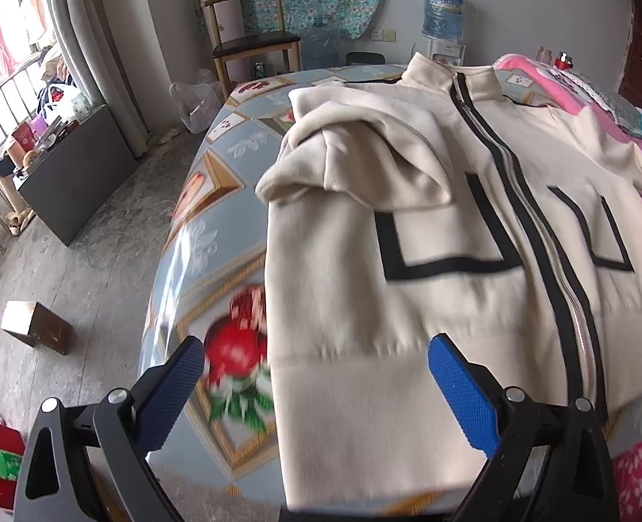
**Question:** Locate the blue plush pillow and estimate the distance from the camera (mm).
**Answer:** This photo doesn't show any blue plush pillow.

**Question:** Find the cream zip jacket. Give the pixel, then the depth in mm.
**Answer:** (429, 254), 184 mm

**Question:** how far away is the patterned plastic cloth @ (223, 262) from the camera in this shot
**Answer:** 214 mm

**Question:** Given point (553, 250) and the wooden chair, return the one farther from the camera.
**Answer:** the wooden chair

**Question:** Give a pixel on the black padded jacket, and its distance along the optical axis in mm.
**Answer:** There isn't a black padded jacket in this view.

